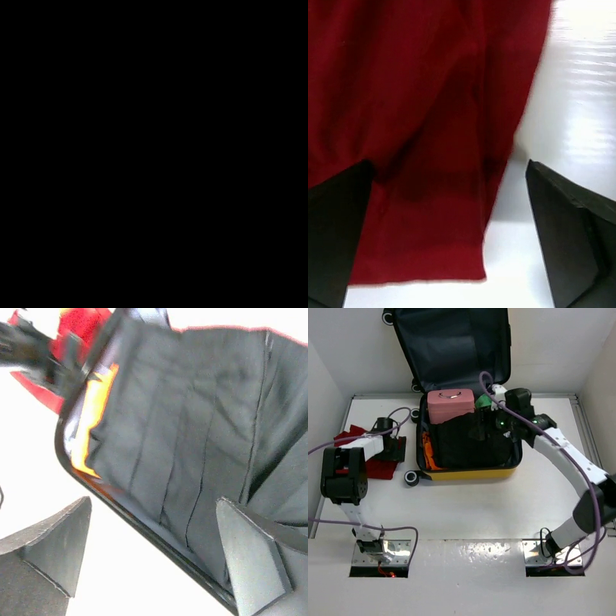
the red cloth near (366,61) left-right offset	left: 1.3 inches
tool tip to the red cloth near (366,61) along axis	0.8 inches
